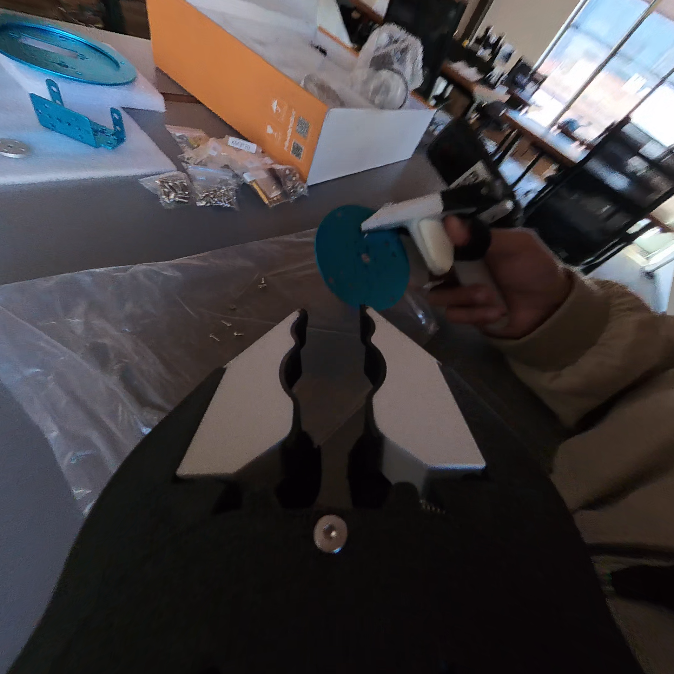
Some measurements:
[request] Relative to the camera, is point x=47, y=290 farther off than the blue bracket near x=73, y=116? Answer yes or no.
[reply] no
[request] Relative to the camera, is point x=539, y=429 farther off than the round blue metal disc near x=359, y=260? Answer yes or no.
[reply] yes
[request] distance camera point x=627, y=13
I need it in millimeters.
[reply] 3663 mm
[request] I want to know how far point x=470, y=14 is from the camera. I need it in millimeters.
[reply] 4482 mm
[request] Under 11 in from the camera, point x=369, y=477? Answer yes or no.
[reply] yes
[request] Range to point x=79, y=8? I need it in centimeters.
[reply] 113.8 cm
